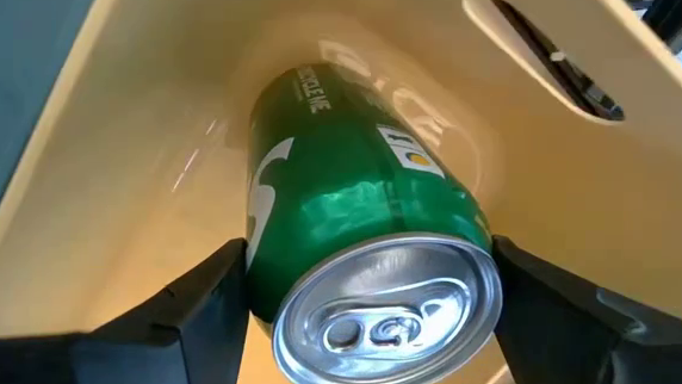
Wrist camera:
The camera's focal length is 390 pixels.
From where the picture was taken, the point at <14, 199> is about 8.8 cm away.
From where the picture was taken, the green soda can at <354, 209> is about 8.1 cm away.
The distance from the green soda can at <354, 209> to the point at <115, 29> is 6.4 cm.
Comparing the point at <179, 175> with the point at <255, 273>, the nearer to the camera is the point at <255, 273>.
The picture puts the point at <531, 289> at a depth of 8.4 cm.
The estimated depth of the point at <295, 302> from the camera is 8.0 cm.
From where the picture was taken, the point at <115, 29> is about 8.2 cm away.
